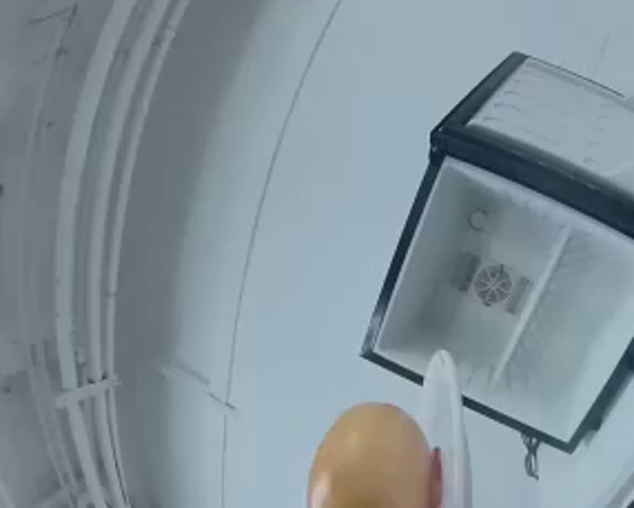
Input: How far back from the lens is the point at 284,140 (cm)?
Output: I'd say 155.7 centimetres.
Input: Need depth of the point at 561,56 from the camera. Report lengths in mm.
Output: About 929 millimetres from the camera.
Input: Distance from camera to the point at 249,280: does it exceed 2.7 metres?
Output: no
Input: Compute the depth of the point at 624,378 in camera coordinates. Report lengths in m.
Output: The depth is 0.363 metres.
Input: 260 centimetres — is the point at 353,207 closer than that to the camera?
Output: yes
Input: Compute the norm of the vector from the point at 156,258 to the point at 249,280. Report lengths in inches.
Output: Roughly 28.6 inches.
